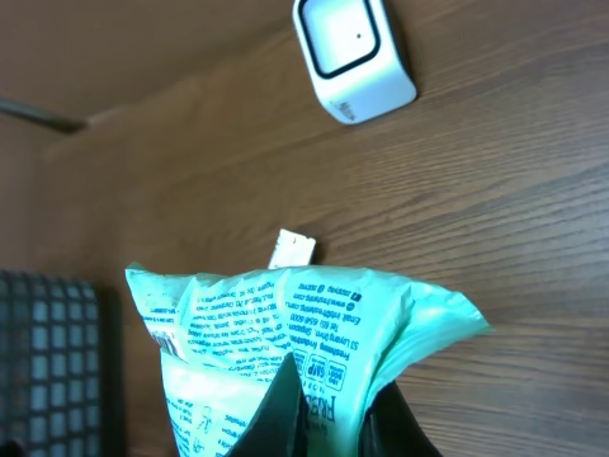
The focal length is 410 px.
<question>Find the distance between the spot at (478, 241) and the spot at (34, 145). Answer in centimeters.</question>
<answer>approx 95.3 cm</answer>
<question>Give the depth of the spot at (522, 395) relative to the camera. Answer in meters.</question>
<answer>That's 0.315 m.</answer>
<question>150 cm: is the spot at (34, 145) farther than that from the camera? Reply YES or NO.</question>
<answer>NO</answer>
